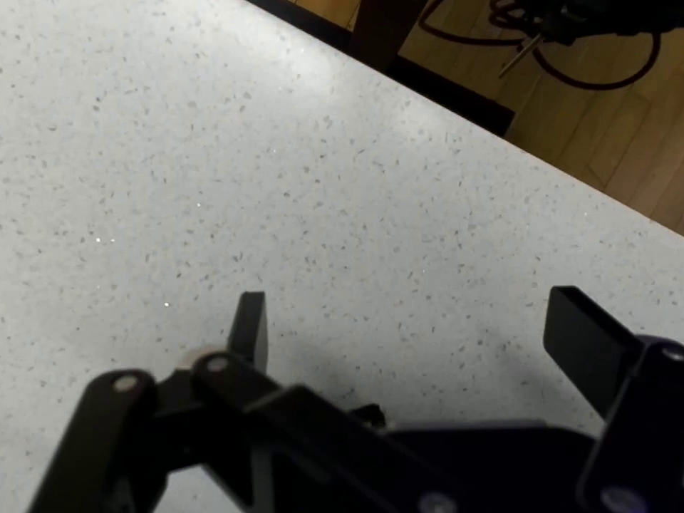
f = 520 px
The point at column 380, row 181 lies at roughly 255 mm from the camera.
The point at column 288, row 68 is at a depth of 247 mm.
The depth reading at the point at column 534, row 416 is 272 mm.
